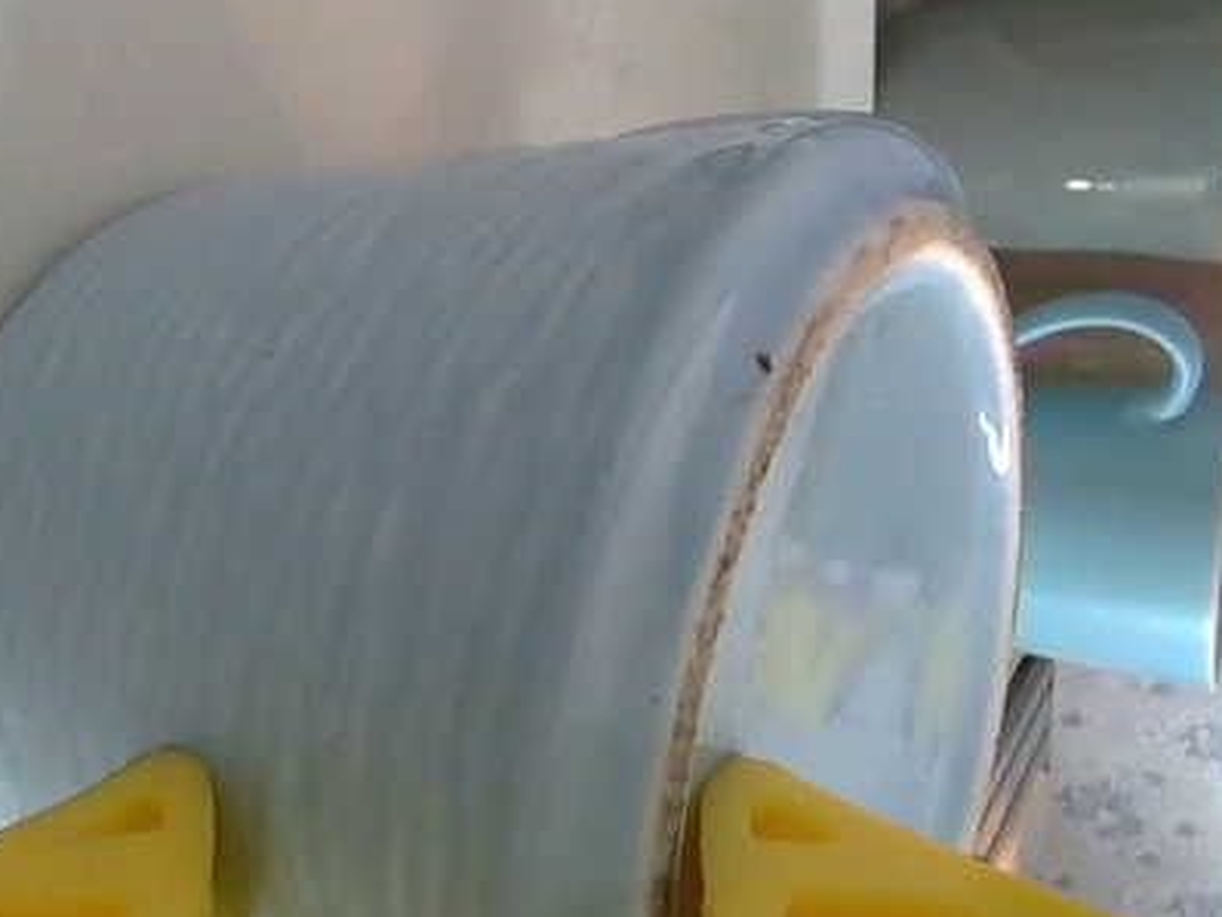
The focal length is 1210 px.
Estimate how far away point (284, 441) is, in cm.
9.3
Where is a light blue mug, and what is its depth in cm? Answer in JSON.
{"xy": [1131, 466], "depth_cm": 31.8}
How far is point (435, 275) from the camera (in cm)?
9.4
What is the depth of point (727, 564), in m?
0.076
